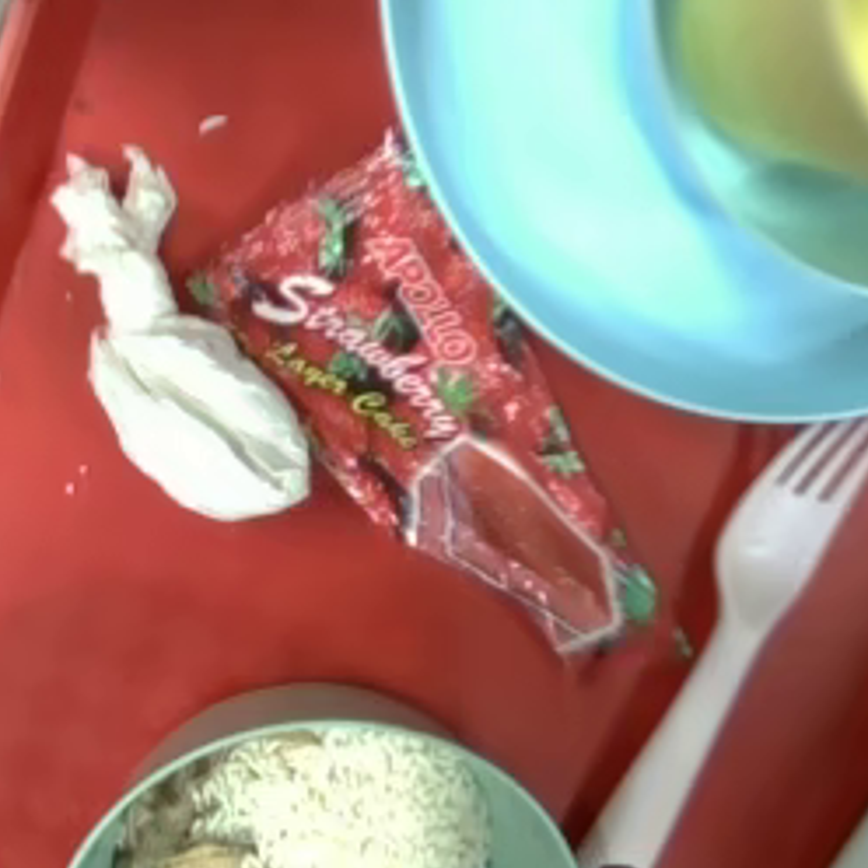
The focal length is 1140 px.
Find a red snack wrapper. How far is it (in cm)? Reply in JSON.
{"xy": [348, 295], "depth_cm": 25.1}
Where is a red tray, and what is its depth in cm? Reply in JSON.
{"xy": [54, 610], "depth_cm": 27.0}
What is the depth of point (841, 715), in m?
0.29
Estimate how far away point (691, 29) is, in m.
0.21
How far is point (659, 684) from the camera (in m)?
0.28
